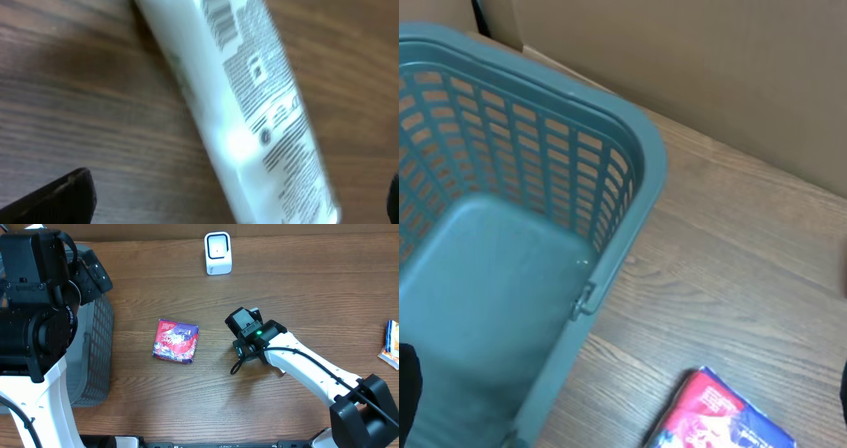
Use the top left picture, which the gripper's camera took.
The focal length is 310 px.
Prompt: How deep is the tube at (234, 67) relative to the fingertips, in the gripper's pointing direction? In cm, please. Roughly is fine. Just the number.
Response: 4

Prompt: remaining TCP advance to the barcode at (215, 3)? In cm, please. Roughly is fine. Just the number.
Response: 5

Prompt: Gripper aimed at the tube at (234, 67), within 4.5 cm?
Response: Yes

